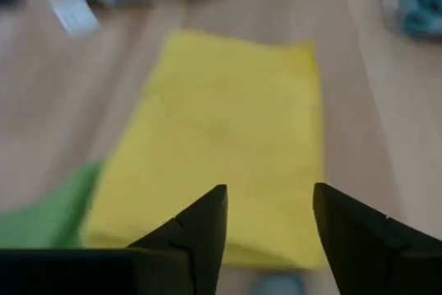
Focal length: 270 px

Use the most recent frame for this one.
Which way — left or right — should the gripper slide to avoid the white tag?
right
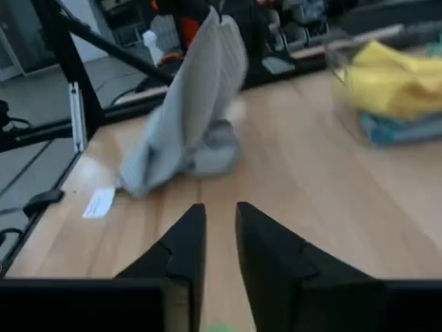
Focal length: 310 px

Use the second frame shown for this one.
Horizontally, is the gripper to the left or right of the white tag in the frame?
right
